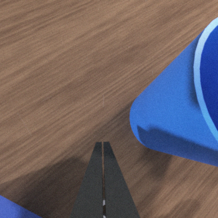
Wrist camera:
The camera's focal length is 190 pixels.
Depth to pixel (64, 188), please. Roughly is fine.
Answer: About 14 cm.
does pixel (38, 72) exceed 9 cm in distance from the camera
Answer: yes
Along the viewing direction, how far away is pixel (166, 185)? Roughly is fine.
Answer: Somewhere near 16 cm.
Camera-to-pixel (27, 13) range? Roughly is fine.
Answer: Its depth is about 16 cm.
